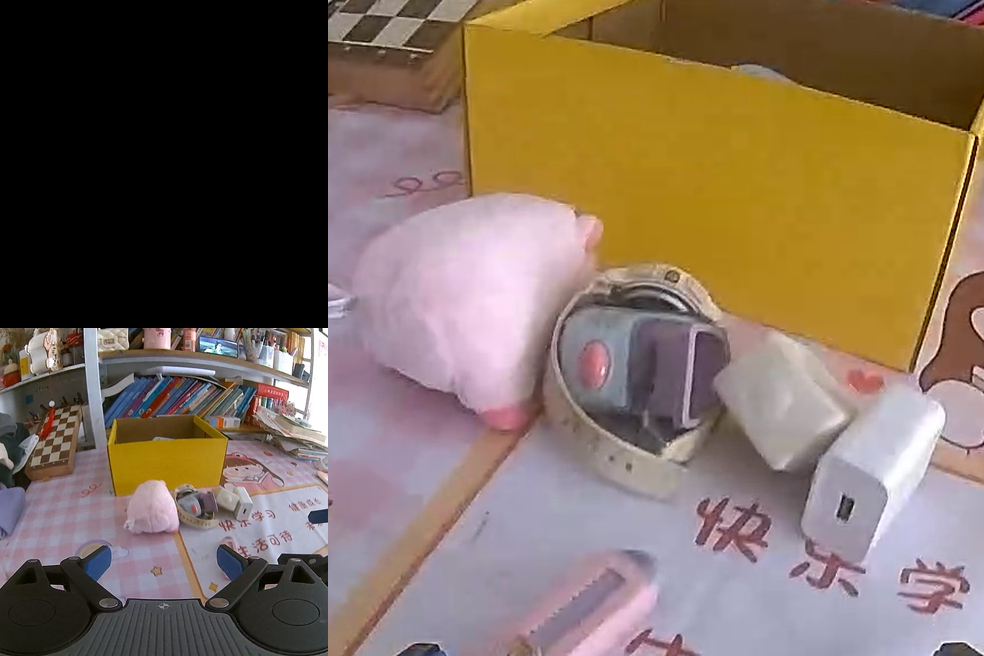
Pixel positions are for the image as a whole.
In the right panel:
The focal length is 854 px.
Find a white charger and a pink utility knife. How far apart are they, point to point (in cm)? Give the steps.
White charger: at (873, 473), depth ≈ 27.0 cm
Pink utility knife: at (560, 642), depth ≈ 24.6 cm
Offset in the image plane ≈ 10.9 cm
Depth offset = 27.0 - 24.6 = 2.4 cm
Straight-line distance = √(offset in the image plane² + depth offset²) = √(10.9² + 2.4²) = 11.2 cm
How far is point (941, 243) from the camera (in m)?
0.333
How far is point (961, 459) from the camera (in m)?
0.340
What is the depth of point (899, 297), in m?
0.357
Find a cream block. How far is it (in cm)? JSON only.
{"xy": [785, 398], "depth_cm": 28.5}
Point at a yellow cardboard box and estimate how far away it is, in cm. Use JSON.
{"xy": [725, 152], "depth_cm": 34.8}
